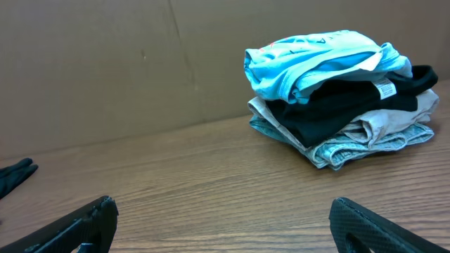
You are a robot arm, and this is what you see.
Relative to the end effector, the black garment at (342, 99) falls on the right.
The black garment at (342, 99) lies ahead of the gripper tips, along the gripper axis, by 9.6 in.
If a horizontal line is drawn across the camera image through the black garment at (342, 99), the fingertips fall below it.
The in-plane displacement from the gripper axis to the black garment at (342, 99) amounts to 6.7 in right and 1.2 in down.
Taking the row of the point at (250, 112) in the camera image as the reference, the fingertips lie below it.
